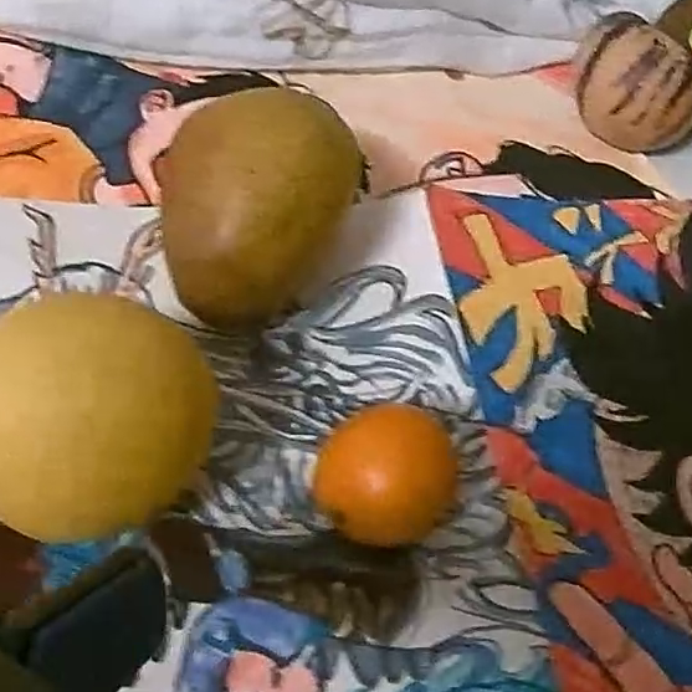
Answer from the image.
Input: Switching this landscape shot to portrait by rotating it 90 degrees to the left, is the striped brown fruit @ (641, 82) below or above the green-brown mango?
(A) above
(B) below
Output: (A)
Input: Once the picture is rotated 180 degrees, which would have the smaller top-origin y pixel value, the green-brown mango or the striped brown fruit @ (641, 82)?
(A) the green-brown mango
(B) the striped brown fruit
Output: (A)
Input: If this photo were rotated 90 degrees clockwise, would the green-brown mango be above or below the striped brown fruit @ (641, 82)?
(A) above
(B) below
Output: (A)
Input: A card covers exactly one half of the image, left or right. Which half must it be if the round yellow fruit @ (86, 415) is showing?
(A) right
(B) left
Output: (A)
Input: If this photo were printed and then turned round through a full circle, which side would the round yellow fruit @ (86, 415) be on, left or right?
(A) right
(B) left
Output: (B)
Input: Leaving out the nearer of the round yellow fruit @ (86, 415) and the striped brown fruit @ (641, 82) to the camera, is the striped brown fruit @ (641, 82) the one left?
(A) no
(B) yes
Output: (B)
